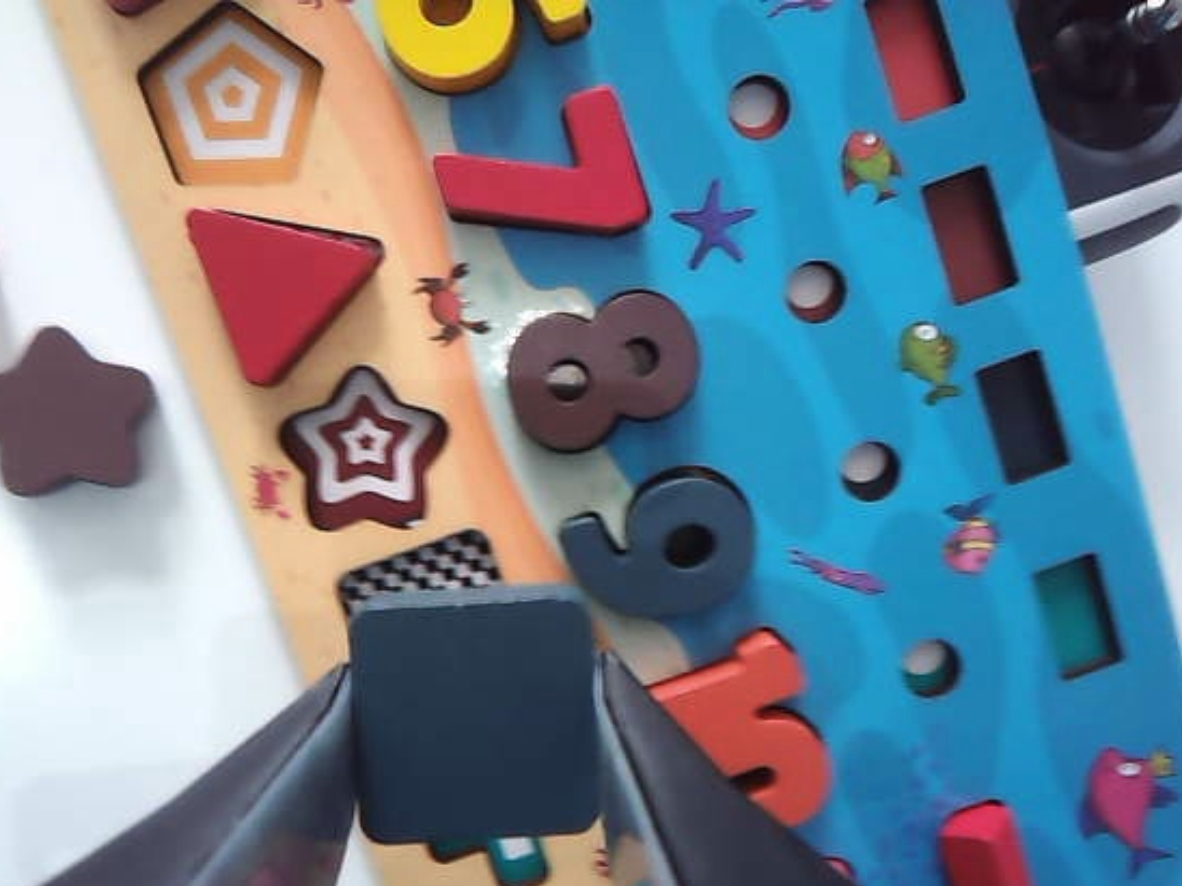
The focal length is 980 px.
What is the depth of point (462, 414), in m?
0.212
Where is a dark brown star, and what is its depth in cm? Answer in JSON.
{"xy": [63, 410], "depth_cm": 20.0}
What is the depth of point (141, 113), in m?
0.205
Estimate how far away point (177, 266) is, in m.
0.208
